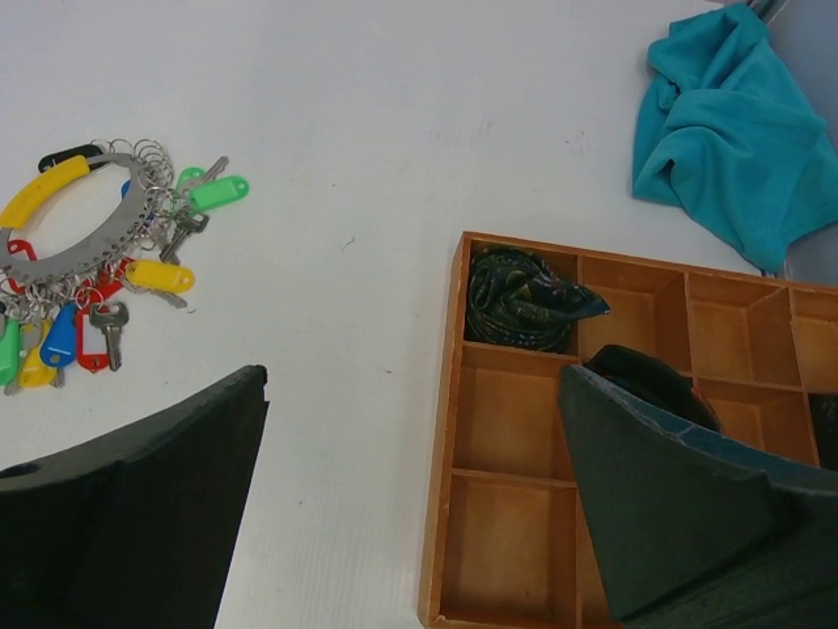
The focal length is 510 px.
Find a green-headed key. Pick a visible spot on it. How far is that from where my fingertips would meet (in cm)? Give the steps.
Where the fingertips would meet: at (412, 374), depth: about 14.9 cm
Green-headed key: at (216, 193), depth: about 41.5 cm
Ahead = object depth - fingertip depth = 41.5 - 14.9 = 26.6 cm
Right of the fingertips: about -16.3 cm
Down from the fingertips: about -11.7 cm
Total distance = sqrt(ahead^2 + right^2 + down^2) = sqrt(26.6^2 + (-16.3)^2 + (-11.7)^2) = 33.3 cm
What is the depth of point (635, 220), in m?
0.46
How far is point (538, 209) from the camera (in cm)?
45.1
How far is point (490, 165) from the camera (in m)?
0.46
